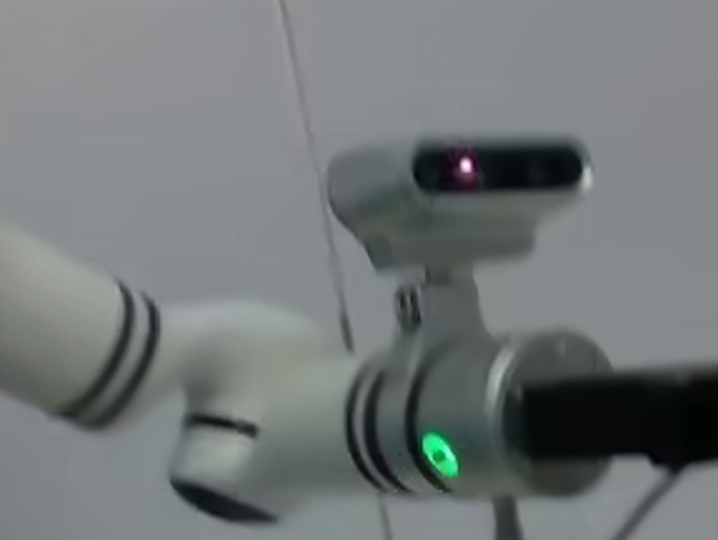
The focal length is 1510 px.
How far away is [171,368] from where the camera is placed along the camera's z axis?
600mm

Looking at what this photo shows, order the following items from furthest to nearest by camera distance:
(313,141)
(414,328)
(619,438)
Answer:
(313,141) > (414,328) > (619,438)

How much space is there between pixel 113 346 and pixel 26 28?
0.358m

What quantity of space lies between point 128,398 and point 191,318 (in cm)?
4.4

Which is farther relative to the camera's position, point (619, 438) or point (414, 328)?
point (414, 328)

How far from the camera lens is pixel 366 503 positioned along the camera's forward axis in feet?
2.997

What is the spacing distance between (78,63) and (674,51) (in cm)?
35.4

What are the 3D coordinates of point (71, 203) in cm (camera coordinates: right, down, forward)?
(-16.5, -3.8, 88.4)

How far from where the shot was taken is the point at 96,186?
0.886 metres

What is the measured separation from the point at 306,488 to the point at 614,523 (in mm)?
403

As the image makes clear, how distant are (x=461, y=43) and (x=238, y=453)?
0.390m

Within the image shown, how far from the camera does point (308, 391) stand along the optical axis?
57.7 centimetres

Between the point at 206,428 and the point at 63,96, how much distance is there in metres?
0.335

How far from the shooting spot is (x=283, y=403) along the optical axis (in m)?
0.587

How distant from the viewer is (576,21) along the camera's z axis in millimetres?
921

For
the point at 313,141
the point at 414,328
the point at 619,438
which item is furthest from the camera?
the point at 313,141

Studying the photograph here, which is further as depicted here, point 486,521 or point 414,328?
point 486,521

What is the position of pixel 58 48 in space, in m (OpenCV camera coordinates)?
(-0.170, -0.125, 0.882)

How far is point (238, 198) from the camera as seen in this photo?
0.895 metres

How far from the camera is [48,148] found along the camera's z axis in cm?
88.2

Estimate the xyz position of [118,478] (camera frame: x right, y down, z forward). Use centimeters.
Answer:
(-14.2, 12.3, 89.3)

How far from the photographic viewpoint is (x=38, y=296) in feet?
1.839
